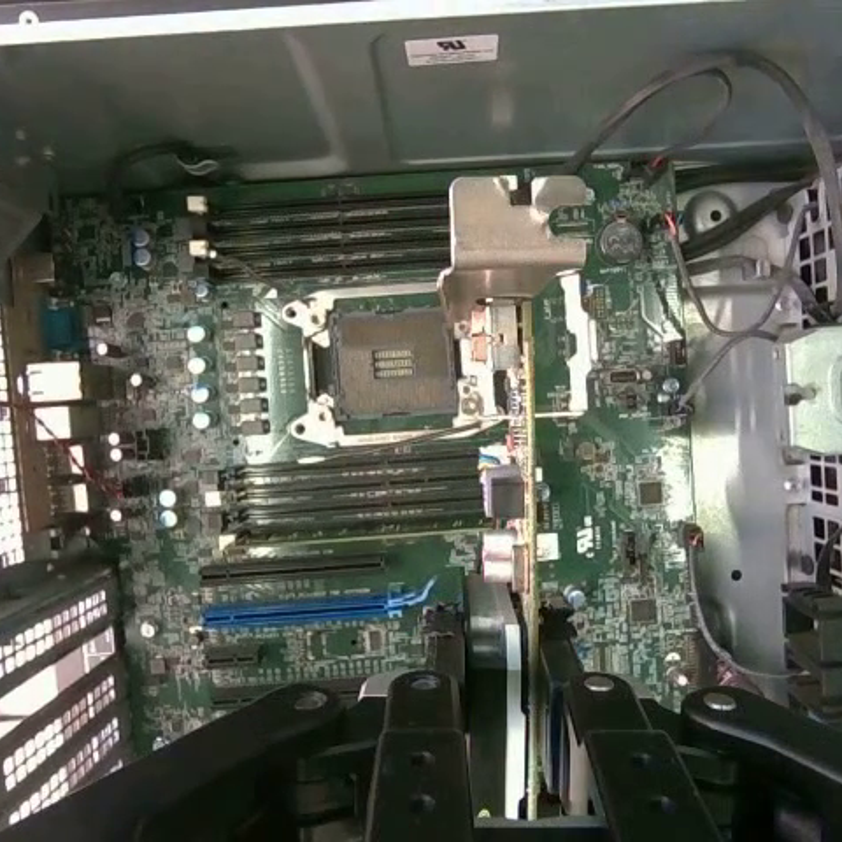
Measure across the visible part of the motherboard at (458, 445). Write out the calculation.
Real size ≈ 30.1 cm
Edges: (53, 477), (686, 428)
Size in the image = √((686 − 53)² + (477 − 428)²) = 635 px
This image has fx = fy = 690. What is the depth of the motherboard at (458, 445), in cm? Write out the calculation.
Depth = focal length × real size ÷ size in the image = 690 × 30.1 ÷ 635 = 32.7 cm
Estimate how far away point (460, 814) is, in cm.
7.2
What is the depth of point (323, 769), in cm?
9.6
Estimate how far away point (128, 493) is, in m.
0.321
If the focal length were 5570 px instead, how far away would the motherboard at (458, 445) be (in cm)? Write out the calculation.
Depth = focal length × real size ÷ size in the image = 5570 × 30.1 ÷ 635 = 264.0 cm
